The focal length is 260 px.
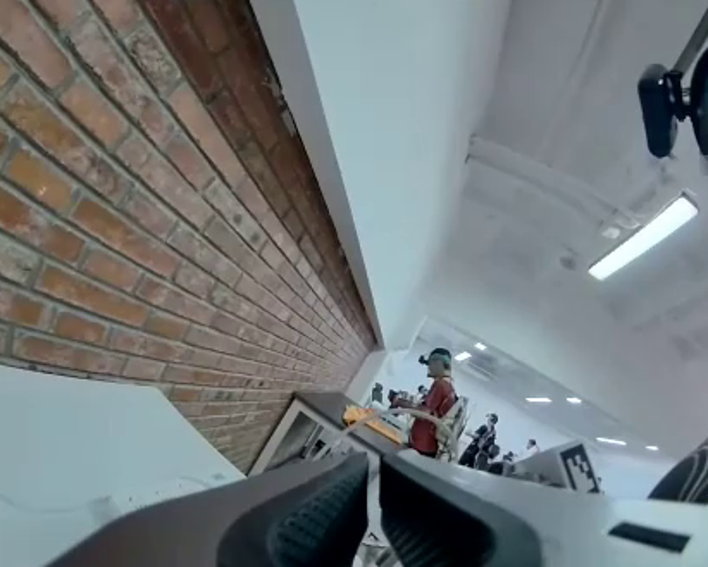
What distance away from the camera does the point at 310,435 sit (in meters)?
2.26

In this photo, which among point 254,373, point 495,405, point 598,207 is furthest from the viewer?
point 495,405

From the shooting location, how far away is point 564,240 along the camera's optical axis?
2200 millimetres

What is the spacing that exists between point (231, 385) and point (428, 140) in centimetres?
123.4

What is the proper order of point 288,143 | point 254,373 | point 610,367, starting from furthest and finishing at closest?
point 610,367, point 254,373, point 288,143

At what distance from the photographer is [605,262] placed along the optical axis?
5.821ft

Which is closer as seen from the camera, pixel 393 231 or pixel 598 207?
pixel 393 231

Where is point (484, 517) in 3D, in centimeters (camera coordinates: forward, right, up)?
(4.8, 3.5, -6.2)

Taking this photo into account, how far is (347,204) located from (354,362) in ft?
6.63

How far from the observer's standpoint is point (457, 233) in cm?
328.7

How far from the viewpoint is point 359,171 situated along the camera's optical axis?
705mm

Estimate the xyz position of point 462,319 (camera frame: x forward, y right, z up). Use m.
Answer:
(3.183, 1.411, -0.450)

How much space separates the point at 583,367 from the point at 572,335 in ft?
1.57

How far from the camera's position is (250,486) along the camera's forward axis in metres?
0.07

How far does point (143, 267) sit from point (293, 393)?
118.8 centimetres

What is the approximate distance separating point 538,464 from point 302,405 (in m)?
1.42

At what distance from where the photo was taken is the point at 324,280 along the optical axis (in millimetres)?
1162

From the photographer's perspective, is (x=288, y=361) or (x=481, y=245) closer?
(x=288, y=361)

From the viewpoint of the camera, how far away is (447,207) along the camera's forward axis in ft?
7.13

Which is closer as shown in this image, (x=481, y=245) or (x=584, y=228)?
(x=584, y=228)

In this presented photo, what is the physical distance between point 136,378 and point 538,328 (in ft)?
12.58

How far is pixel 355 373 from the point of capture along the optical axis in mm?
2777

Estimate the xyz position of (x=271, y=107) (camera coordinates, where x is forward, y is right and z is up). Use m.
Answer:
(0.538, -0.187, 0.398)
